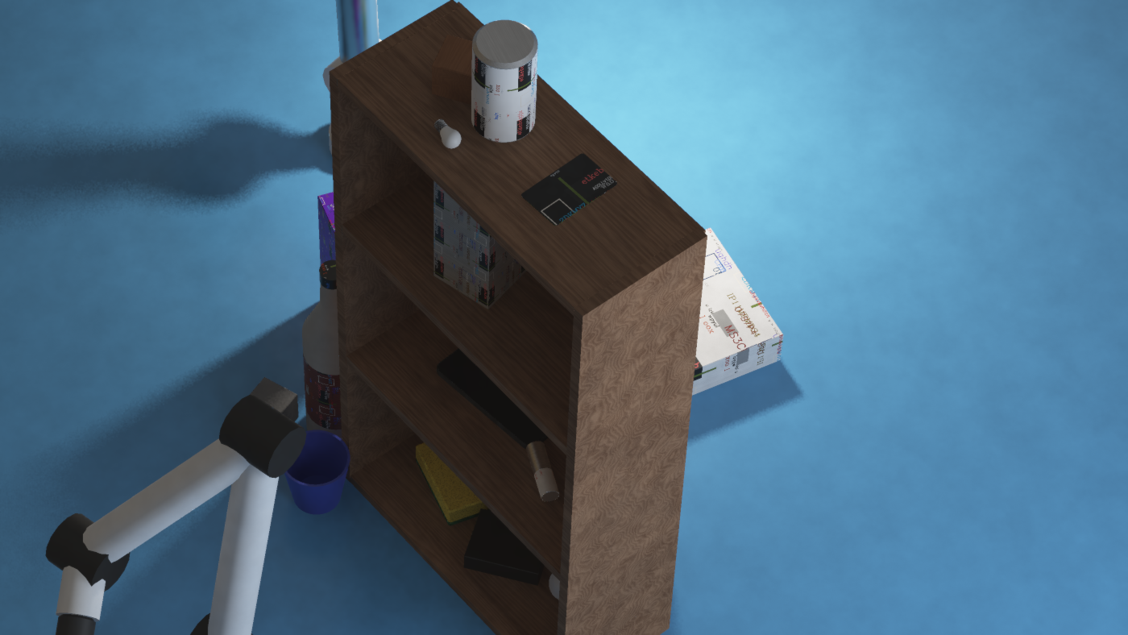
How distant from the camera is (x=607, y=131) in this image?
4632mm

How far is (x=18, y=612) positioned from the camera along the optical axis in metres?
4.159

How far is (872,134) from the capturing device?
464.3cm

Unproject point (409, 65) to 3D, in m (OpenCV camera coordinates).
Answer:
(-0.161, -0.262, 3.718)

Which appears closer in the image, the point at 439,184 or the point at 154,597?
the point at 439,184

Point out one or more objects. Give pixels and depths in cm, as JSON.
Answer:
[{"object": "can", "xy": [503, 80], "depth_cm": 357.6}, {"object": "battery", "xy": [542, 471], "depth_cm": 396.8}]

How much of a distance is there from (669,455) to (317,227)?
0.825 metres

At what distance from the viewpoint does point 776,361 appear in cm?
441.2

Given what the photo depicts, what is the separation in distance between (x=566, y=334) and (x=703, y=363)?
55.8 cm

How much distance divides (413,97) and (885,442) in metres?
0.932

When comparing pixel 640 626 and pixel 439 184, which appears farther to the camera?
pixel 640 626

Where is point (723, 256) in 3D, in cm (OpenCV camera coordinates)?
(19.9, -7.6, 444.4)

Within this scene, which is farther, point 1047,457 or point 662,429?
point 1047,457

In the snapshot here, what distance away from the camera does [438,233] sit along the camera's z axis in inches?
149.15

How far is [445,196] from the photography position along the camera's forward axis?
3731 mm

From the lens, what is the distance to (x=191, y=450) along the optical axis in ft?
14.128

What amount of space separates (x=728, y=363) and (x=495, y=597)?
43.4 centimetres

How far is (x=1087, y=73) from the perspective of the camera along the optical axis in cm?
471.8
